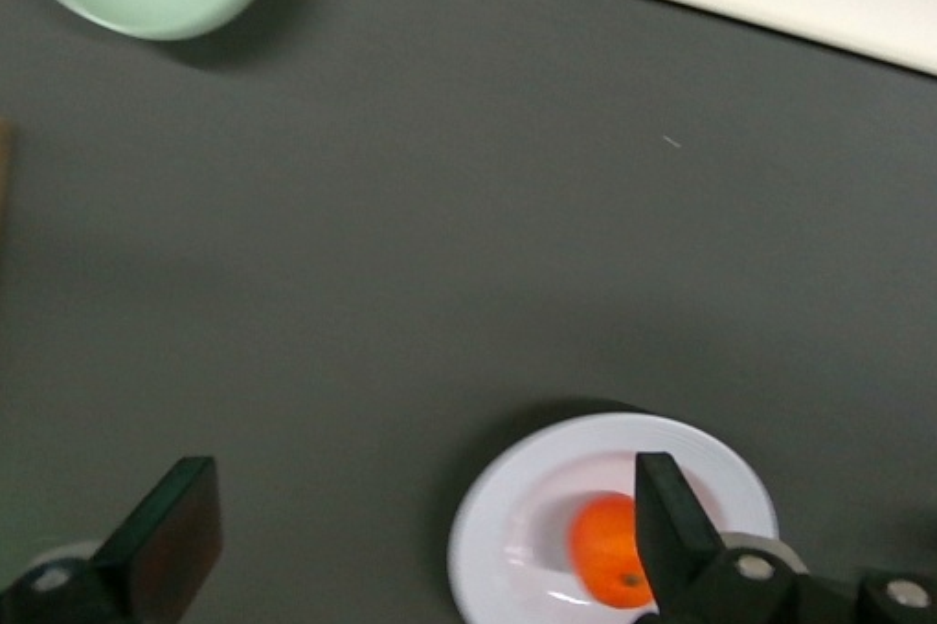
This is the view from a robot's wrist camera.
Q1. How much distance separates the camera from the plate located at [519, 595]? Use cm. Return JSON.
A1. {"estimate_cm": 49.6}

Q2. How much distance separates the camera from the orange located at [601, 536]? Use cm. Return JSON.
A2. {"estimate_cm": 46.6}

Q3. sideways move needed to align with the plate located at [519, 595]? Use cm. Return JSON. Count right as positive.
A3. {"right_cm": 4.1}

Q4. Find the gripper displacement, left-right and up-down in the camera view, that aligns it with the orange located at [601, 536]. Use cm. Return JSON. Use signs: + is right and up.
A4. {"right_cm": 9.4, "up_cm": -16.4}

